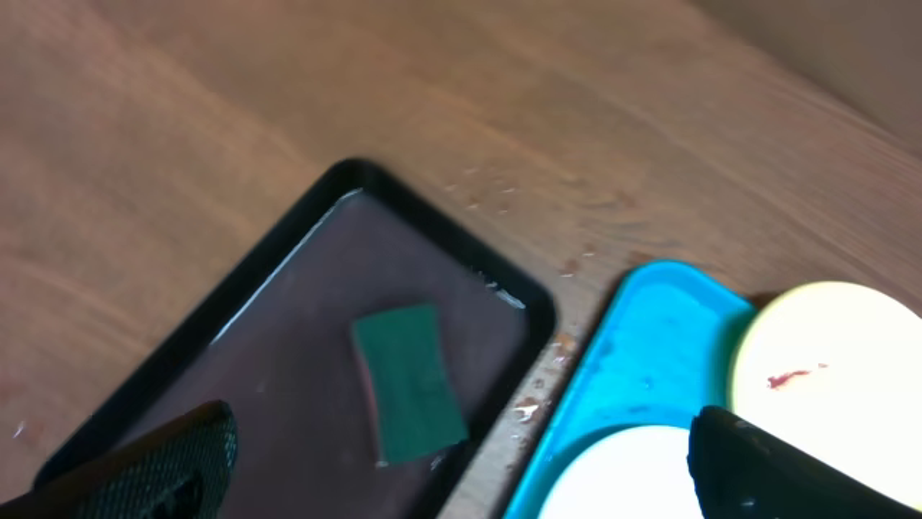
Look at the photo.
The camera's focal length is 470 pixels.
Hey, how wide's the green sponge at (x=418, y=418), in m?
0.048
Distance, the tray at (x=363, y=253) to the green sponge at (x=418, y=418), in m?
0.124
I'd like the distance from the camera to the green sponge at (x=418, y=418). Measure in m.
0.287
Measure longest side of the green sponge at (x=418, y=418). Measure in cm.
9.0
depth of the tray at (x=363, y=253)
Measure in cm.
34.0
